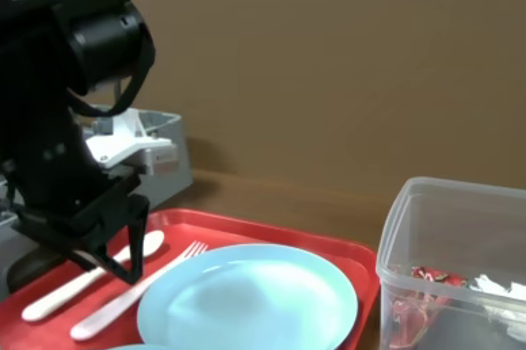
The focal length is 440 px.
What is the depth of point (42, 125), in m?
0.263
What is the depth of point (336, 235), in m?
0.528
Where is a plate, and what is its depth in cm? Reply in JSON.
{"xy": [250, 307], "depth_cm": 39.6}
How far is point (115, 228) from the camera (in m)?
0.315
